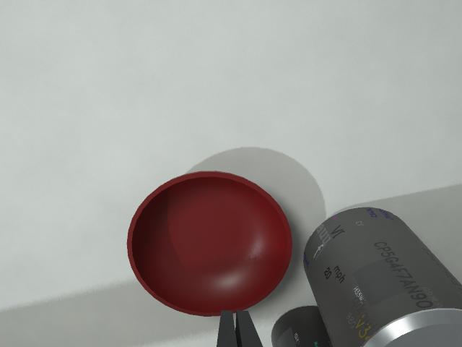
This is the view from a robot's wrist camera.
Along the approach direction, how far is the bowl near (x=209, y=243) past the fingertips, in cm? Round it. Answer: around 17 cm
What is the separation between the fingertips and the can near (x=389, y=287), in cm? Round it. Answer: around 13 cm
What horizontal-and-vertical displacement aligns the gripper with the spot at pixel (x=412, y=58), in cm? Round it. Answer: 12 cm to the right and 6 cm up
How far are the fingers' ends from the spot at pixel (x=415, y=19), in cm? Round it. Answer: around 21 cm
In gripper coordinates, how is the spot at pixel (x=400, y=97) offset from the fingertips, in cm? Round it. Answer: 11 cm to the right, 3 cm up and 17 cm forward
